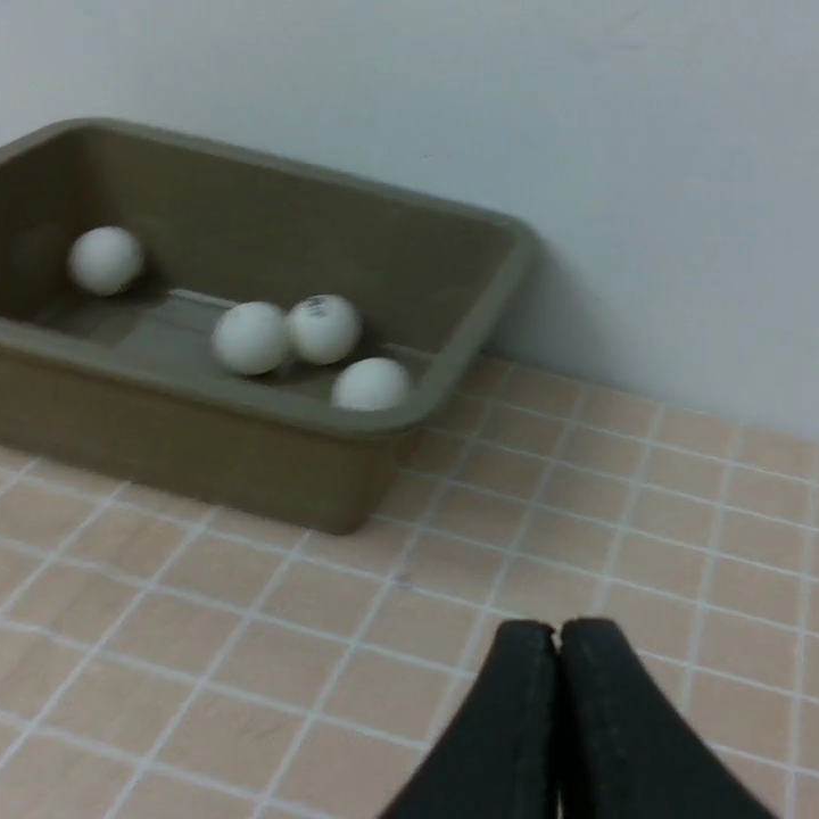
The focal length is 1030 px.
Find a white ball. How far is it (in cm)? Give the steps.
Position in the image: (105, 263)
Edges: (105, 226), (105, 295)
Span in the image = 295 - 226 = 69 px
True span ≈ 4.0 cm
Depth = focal length * true span / span in the image = 1030 * 4.0 / 69 = 59.7 cm
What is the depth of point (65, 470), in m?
0.505
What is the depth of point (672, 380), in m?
0.625
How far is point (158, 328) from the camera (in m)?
0.611
